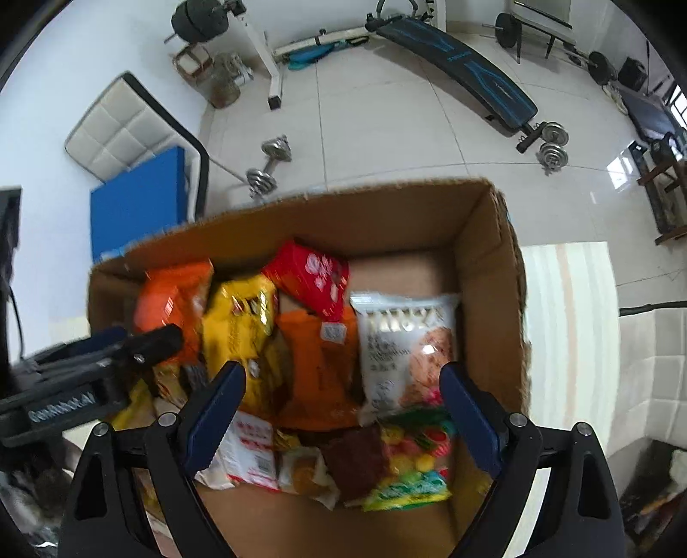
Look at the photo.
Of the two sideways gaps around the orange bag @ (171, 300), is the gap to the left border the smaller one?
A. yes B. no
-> A
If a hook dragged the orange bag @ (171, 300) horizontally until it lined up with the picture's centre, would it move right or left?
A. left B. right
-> B
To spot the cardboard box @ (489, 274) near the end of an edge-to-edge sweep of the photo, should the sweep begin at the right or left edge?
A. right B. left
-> B
